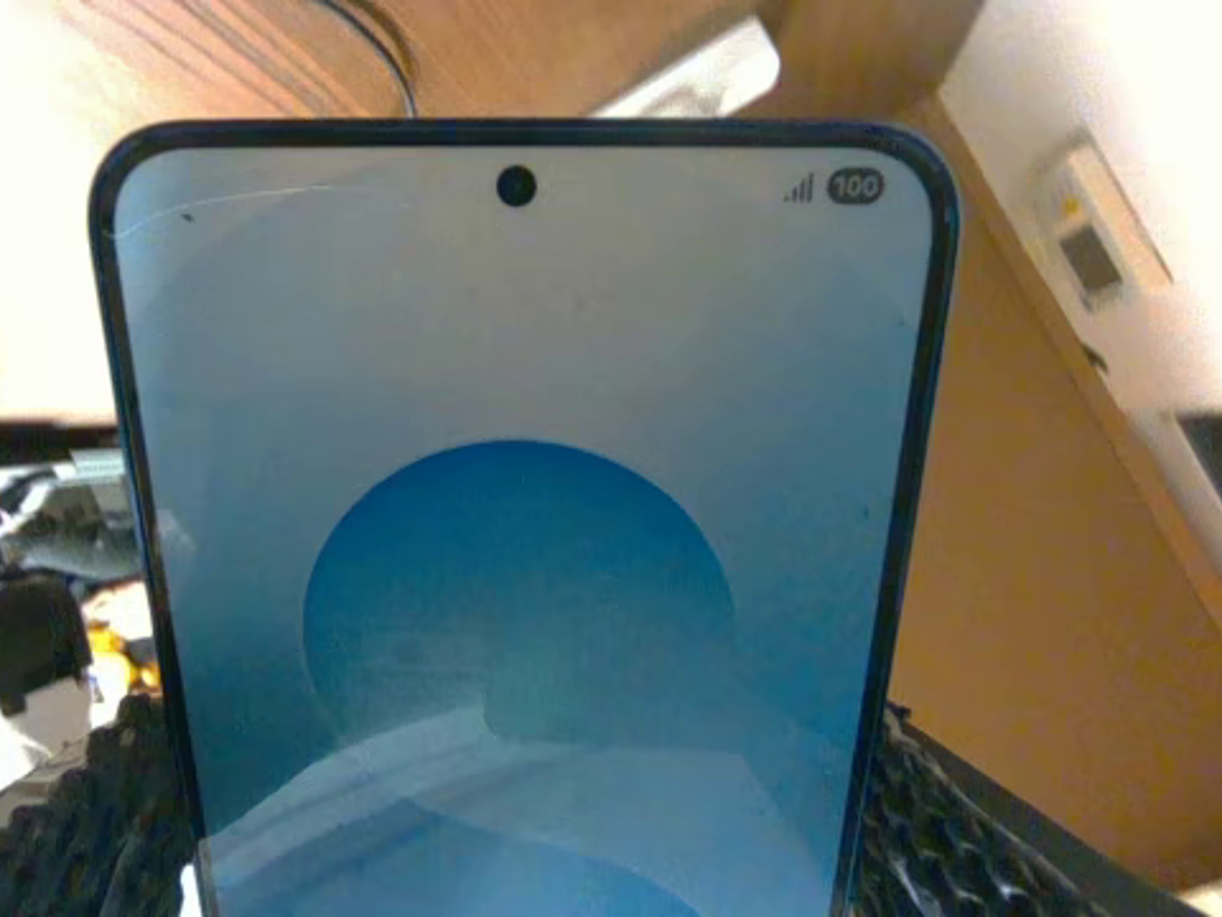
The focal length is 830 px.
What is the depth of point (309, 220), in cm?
7.3
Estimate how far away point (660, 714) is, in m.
0.084
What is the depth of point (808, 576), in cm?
8.0
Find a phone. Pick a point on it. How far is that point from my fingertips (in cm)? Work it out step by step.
Where the fingertips would meet: at (530, 753), depth: about 9.5 cm
Phone: at (528, 352), depth: about 7.5 cm
Forward = object depth - fingertip depth = 7.5 - 9.5 = -2.0 cm
Right of the fingertips: about 0.0 cm
Down from the fingertips: about -4.3 cm
Distance = sqrt(forward^2 + right^2 + down^2) = sqrt((-2.0)^2 + 0.0^2 + (-4.3)^2) = 4.7 cm
